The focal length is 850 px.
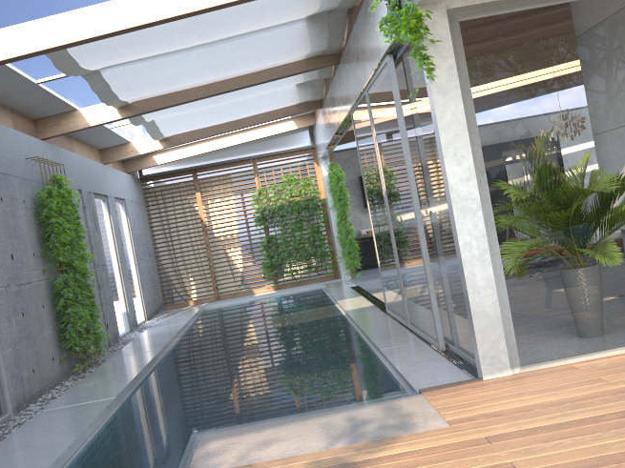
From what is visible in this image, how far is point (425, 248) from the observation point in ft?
25.1

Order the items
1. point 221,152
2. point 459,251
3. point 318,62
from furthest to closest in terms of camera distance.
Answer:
point 221,152 → point 318,62 → point 459,251

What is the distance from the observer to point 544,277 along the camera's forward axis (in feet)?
20.1

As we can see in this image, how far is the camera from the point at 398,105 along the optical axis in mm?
7628

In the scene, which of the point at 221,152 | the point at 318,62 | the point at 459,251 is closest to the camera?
the point at 459,251

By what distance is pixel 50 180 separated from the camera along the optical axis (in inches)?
424

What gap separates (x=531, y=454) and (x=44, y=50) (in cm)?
525

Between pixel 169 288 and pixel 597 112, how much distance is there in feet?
52.2

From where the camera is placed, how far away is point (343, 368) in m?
8.06

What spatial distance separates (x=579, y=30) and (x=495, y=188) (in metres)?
1.30

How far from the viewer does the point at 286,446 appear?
521cm

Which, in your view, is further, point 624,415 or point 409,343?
point 409,343

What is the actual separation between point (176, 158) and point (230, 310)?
3.56m

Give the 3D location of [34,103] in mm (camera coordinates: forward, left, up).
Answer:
(10351, 3412, 1606)

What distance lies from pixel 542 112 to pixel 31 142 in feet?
22.6

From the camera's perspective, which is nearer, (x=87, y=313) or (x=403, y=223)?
(x=403, y=223)

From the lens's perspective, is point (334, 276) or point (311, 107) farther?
point (334, 276)

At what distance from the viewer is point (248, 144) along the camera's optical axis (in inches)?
766

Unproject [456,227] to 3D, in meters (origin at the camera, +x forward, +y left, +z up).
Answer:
(6.05, -1.03, 0.05)

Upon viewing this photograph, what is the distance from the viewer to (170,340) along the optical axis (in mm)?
12614

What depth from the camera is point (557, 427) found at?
180 inches

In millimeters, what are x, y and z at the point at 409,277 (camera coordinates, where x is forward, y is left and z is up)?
(8743, -1003, -453)

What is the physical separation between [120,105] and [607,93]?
22.9ft
